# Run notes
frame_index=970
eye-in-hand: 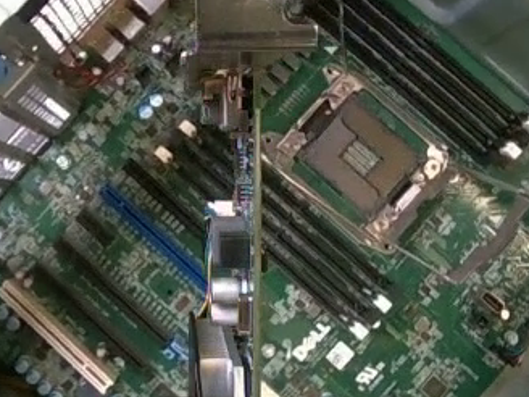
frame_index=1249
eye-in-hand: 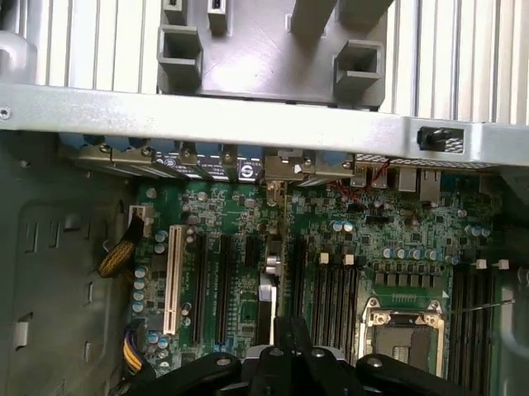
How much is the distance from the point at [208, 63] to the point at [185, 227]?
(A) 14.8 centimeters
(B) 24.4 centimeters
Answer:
(A)
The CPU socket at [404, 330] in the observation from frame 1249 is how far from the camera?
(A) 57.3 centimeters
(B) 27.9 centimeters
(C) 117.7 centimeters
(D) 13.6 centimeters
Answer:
(B)
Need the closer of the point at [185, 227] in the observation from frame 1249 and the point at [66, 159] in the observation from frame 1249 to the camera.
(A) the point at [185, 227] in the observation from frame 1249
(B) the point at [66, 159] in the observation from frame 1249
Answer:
(B)
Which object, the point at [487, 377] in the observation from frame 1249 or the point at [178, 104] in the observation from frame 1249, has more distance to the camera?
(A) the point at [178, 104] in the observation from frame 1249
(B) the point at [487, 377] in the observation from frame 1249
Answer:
(B)
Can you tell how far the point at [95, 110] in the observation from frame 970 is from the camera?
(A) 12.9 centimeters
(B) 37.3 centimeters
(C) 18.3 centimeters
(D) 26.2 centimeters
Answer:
(B)
